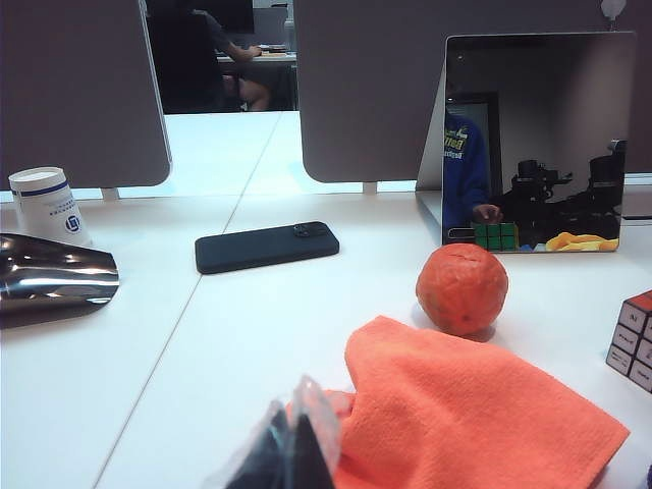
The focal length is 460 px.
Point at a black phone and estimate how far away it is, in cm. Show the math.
Position in the image: (267, 247)
Edges: (195, 257), (336, 237)
Size in the image = sqrt((336 - 195)^2 + (257 - 237)^2) = 142 px
Physical size: about 16.2 cm
Distance = focal length * physical size / size in the image = 460 * 16.2 / 142 = 52.5 cm
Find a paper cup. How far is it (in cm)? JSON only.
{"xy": [48, 208], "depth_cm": 51.1}
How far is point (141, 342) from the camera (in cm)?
39.3
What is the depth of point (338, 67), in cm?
62.9
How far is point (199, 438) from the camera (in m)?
0.300
